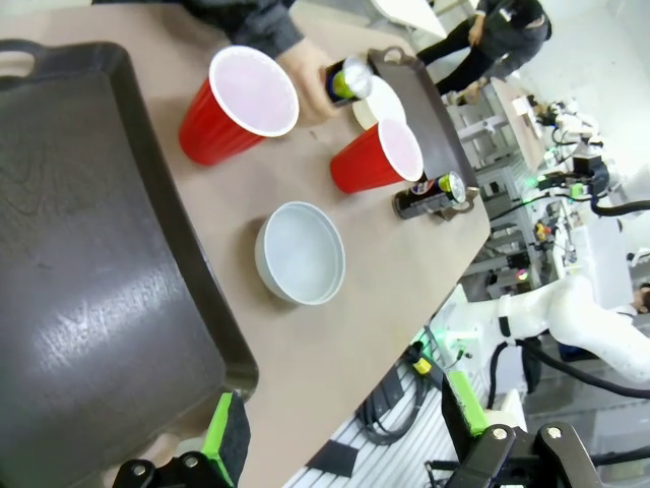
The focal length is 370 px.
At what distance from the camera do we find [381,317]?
21.14 inches

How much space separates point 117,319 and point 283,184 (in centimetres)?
26.8

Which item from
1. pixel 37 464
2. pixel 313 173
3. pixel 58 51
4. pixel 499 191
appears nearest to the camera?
pixel 37 464

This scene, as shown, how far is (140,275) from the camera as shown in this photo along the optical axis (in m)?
0.317

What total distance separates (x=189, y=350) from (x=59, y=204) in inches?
7.30

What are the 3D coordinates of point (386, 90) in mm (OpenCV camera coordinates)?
(126, -291, 617)

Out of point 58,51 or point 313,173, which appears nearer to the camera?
point 58,51

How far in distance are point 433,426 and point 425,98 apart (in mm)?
903

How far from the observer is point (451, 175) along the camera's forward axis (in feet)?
1.815

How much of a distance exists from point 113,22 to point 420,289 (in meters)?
0.607

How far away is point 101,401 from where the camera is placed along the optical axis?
26.0cm

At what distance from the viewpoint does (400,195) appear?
2.006 ft

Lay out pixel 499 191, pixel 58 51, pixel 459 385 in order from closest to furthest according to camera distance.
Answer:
pixel 459 385 → pixel 58 51 → pixel 499 191

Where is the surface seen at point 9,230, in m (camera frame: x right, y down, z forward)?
(-0.250, -0.018, 0.225)

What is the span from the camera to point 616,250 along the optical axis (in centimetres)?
229.5

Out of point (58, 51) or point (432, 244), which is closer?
point (58, 51)

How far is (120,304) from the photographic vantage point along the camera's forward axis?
0.296 m

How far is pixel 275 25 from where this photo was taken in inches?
15.19

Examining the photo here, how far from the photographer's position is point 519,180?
1903mm

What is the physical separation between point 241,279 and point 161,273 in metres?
0.091

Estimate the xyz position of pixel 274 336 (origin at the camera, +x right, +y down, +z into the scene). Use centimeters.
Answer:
(-4.9, 9.6, 41.4)

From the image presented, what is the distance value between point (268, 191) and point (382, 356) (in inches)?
11.12
